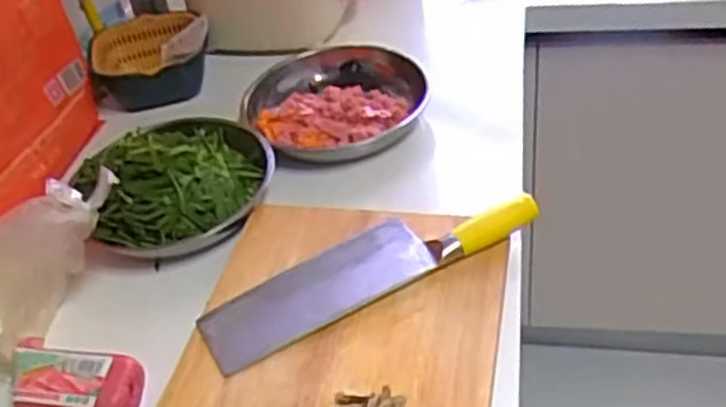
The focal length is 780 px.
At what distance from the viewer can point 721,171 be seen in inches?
48.63

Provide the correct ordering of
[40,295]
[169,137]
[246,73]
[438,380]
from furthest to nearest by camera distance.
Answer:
[246,73], [169,137], [40,295], [438,380]

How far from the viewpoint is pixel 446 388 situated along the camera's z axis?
600 mm

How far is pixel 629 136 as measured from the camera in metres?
1.163

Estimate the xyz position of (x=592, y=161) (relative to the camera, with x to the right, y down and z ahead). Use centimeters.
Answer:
(34.8, -6.5, 117.7)

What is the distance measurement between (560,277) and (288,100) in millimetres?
674

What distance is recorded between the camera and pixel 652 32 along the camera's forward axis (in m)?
1.144

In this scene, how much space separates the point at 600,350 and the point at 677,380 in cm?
18.4

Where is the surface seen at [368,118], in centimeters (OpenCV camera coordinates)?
(0.6, -9.7, 88.6)

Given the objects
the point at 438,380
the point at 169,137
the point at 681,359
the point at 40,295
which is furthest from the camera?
the point at 681,359

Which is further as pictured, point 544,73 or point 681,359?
point 681,359

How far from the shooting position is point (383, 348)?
0.637 meters

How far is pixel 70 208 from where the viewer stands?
25.36 inches

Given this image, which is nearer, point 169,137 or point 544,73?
point 169,137

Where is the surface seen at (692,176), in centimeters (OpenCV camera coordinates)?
(52.5, -4.4, 123.4)

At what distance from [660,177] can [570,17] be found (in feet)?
0.973

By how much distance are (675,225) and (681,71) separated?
304 mm

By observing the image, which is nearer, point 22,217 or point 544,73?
point 22,217

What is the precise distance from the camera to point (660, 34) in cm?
114.7

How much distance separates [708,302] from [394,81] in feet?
2.768

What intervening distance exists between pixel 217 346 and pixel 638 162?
2.615ft

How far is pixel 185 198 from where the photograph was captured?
75.9 cm

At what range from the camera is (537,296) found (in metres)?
1.404
